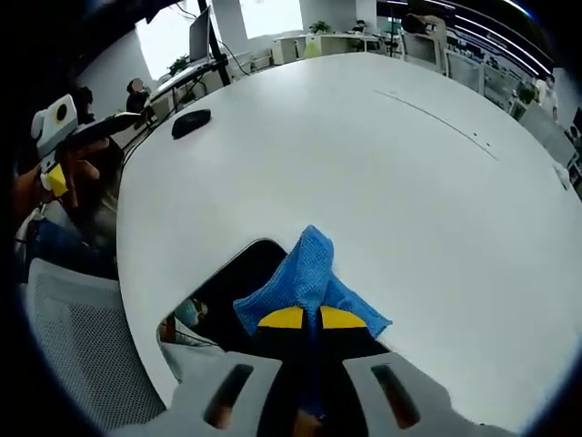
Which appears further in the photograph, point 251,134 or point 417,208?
point 251,134

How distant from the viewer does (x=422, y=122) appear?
25.3 centimetres

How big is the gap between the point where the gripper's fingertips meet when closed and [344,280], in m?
0.026

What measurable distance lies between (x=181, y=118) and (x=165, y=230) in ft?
0.957

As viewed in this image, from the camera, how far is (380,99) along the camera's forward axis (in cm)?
30.8

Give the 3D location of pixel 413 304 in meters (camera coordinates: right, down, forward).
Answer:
(0.087, 0.064, 0.119)

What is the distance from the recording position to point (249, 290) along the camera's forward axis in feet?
0.459

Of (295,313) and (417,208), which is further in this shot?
(417,208)

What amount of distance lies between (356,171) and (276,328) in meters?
0.174

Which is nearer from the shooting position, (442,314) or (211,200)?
(442,314)

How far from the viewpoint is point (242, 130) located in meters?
0.283

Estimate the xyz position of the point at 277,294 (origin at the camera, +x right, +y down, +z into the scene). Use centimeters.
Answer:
(-1.4, 4.5, 11.2)

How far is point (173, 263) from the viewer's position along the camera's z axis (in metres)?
0.165

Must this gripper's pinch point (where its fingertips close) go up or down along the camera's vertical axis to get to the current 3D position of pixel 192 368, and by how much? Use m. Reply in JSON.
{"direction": "down", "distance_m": 0.067}

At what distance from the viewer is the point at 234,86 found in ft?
1.569

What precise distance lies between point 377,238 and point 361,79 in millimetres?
472

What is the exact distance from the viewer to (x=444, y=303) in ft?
0.371

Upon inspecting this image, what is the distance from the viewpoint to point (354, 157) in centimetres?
21.1

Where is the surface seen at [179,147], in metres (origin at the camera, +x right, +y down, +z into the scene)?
(-0.236, -0.143, 0.299)

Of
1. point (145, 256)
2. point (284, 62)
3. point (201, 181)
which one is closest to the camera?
point (145, 256)

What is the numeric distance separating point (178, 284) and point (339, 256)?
0.153 metres

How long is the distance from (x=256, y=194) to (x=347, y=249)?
0.109 m

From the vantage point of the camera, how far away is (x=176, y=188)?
22.8cm

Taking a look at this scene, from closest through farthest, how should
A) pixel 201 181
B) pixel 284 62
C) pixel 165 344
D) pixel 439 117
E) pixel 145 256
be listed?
pixel 165 344
pixel 145 256
pixel 201 181
pixel 439 117
pixel 284 62

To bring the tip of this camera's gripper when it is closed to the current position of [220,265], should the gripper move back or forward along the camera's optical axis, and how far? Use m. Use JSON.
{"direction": "forward", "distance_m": 0.030}

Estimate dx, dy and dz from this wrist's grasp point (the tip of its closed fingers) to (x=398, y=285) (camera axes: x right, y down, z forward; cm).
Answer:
(6.5, -0.6, 0.2)

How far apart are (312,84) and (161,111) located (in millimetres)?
2289
